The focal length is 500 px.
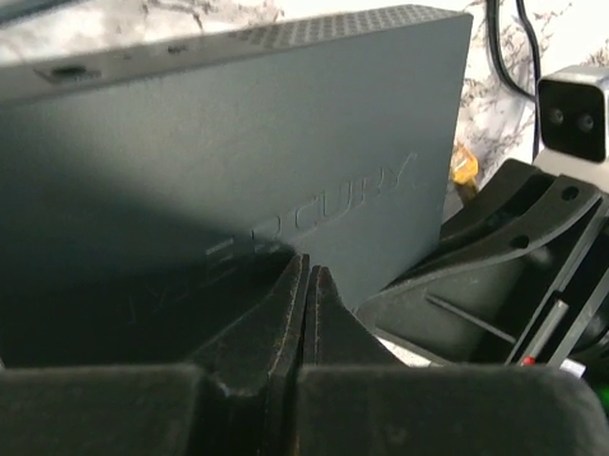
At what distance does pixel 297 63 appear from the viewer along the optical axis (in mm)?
118

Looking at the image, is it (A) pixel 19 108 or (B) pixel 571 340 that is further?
(B) pixel 571 340

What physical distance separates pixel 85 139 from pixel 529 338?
0.659ft

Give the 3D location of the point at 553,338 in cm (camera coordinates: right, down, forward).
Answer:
(11.5, 5.1, 22.4)

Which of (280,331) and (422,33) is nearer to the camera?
(280,331)

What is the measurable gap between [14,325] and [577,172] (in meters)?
0.247

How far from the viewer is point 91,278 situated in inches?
4.11

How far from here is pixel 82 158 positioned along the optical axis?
0.303ft

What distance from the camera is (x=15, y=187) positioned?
8.7cm

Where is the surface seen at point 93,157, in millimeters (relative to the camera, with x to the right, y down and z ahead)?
(-39, -13, 94)

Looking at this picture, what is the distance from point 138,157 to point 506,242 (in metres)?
0.164

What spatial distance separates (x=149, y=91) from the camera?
9.7 cm

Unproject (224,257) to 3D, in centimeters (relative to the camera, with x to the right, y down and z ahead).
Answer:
(-2.0, 0.8, 12.9)

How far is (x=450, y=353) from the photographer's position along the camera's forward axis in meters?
0.226

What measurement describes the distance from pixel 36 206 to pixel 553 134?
0.815 ft

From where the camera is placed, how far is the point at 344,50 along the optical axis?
0.417 feet

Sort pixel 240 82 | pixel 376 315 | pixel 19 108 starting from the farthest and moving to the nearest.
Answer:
1. pixel 376 315
2. pixel 240 82
3. pixel 19 108

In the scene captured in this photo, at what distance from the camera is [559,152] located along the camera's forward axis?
257mm

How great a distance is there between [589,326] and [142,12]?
23.8cm

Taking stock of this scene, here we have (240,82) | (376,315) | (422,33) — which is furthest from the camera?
(376,315)

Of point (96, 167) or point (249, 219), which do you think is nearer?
point (96, 167)

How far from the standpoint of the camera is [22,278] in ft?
0.310

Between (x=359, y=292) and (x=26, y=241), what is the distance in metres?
0.119
